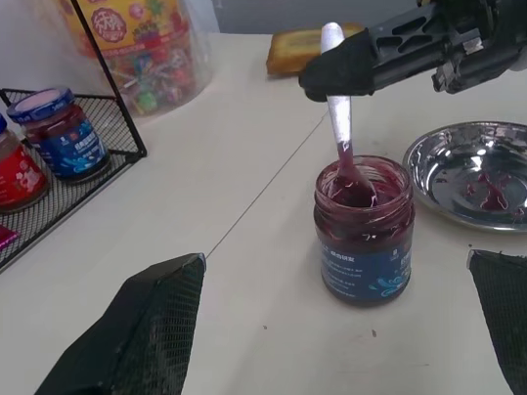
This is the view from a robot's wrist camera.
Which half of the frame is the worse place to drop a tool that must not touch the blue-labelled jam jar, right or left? left
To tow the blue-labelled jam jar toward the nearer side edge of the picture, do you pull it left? yes
